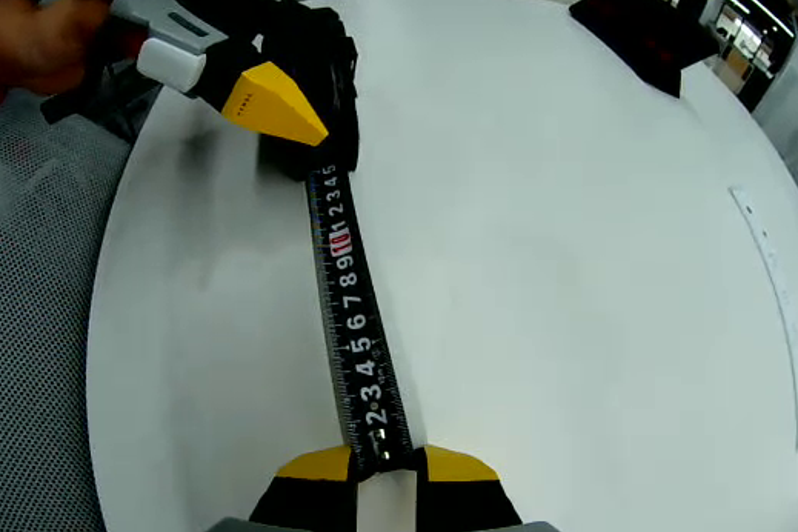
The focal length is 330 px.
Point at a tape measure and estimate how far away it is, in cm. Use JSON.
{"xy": [369, 400], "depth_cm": 11.1}
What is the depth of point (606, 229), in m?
0.162
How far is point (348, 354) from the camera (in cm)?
11.9
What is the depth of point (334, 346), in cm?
12.1
